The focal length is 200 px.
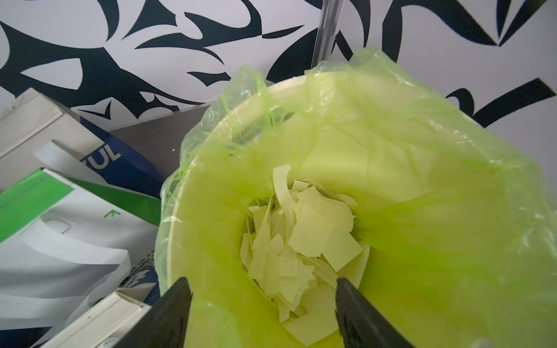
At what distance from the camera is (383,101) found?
0.559ft

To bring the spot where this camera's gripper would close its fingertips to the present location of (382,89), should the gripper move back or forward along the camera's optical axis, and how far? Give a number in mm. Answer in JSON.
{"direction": "forward", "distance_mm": 66}

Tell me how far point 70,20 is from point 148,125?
23.3cm

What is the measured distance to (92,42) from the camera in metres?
0.380

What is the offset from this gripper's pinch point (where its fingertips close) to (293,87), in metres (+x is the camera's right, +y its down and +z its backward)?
(0.021, -0.123, -0.076)

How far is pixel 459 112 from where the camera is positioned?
14.5 cm

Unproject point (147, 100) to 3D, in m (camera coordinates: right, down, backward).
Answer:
(-0.318, -0.185, -0.514)

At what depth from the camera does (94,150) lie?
292 millimetres

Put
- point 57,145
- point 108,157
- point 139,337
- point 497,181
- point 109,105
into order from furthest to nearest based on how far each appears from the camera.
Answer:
point 109,105, point 108,157, point 57,145, point 497,181, point 139,337

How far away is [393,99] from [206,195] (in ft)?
0.589

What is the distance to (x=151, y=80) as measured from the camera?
18.63 inches

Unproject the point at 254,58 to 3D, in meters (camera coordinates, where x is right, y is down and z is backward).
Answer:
(-0.034, -0.279, -0.497)

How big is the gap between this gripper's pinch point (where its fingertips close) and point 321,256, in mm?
251

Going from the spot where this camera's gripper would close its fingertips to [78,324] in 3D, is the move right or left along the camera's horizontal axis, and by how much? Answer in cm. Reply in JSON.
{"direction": "left", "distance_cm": 15.9}

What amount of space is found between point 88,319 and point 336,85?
0.287 meters

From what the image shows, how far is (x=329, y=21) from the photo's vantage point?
1.450 feet

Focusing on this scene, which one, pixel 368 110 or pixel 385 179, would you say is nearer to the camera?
pixel 368 110

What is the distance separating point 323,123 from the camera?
0.721 ft

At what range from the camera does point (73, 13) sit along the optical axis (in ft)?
1.105

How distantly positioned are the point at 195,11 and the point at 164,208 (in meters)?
0.407

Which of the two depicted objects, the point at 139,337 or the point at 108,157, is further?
the point at 108,157

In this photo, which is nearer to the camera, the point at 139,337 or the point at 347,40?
the point at 139,337

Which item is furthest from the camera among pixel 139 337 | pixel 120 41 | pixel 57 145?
pixel 120 41

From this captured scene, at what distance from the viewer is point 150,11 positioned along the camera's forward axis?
36.4cm

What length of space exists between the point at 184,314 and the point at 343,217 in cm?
30.9

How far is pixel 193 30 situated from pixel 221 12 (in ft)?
0.223

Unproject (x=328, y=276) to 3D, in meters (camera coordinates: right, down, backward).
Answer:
(0.093, 0.146, -0.302)
